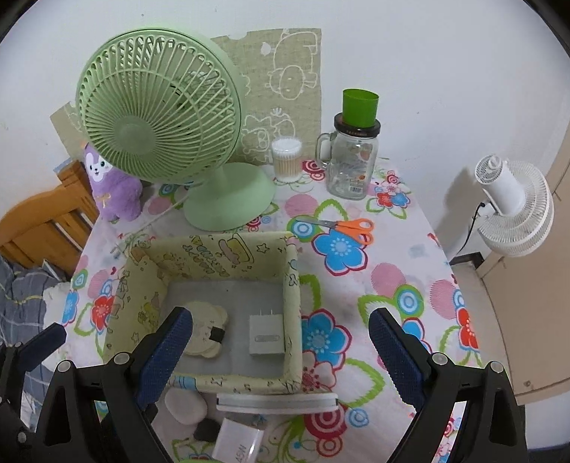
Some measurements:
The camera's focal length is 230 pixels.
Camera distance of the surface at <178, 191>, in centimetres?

Close to 45.0 cm.

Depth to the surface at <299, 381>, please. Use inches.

5.7 in or so.

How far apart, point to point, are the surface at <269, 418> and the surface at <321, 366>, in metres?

About 0.088 m.

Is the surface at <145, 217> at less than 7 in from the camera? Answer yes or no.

no

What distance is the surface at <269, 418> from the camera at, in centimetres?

About 19.5 cm.

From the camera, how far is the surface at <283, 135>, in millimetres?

It's roughly 443 mm from the lens.

